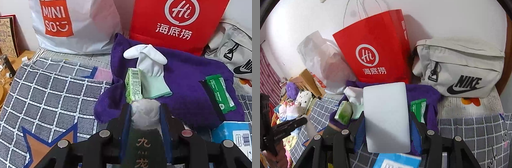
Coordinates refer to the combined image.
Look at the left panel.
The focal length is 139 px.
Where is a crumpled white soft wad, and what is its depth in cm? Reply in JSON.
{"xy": [146, 114], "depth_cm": 11.3}
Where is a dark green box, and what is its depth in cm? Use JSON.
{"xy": [146, 159], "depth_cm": 16.8}
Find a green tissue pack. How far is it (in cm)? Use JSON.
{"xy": [133, 86], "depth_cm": 24.8}
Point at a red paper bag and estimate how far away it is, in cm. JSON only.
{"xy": [178, 10], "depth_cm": 30.2}
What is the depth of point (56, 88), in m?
0.264
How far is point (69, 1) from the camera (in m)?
0.199
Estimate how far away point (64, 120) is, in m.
0.229
